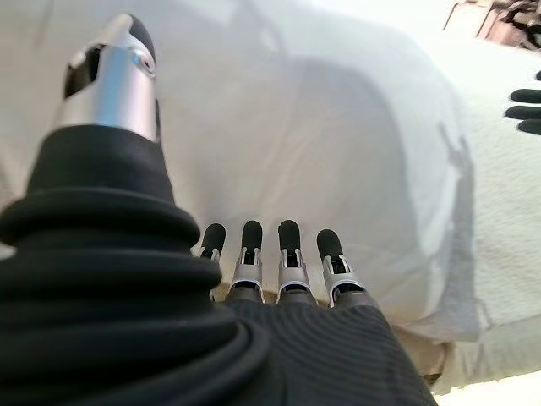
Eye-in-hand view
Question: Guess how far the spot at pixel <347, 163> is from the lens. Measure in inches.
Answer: Roughly 9.6 inches.

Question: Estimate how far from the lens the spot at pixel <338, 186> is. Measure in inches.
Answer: The spot at pixel <338, 186> sits about 9.6 inches away.

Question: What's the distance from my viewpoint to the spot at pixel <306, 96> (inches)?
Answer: Estimated at 10.1 inches.

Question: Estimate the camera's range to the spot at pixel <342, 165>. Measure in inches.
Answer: Roughly 9.6 inches.

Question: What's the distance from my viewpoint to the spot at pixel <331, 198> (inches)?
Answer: I'd say 9.6 inches.

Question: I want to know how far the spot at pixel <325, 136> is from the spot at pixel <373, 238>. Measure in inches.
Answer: Close to 4.0 inches.

